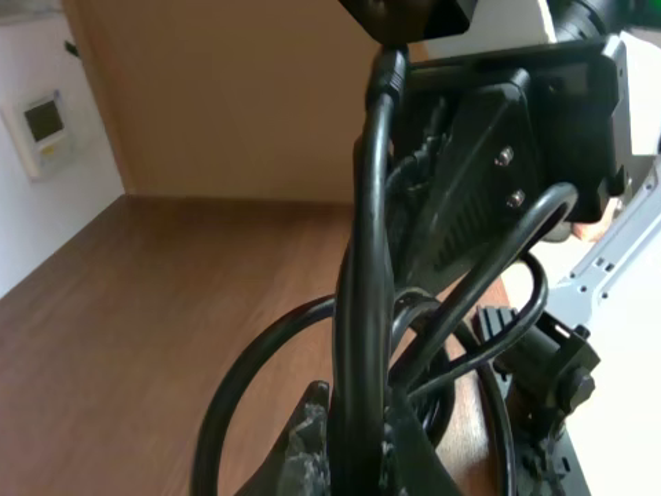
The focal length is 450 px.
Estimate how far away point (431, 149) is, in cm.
16.5
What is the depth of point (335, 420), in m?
0.083
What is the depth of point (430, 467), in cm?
6.2
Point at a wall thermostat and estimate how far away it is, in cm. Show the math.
Location: (36, 121)
Edges: (29, 99), (53, 171)
Span in the image = √((53 − 29)² + (171 − 99)²) = 76 px
Actual span ≈ 12.3 cm
Depth = focal length × actual span ÷ span in the image = 450 × 12.3 ÷ 76 = 72.8 cm
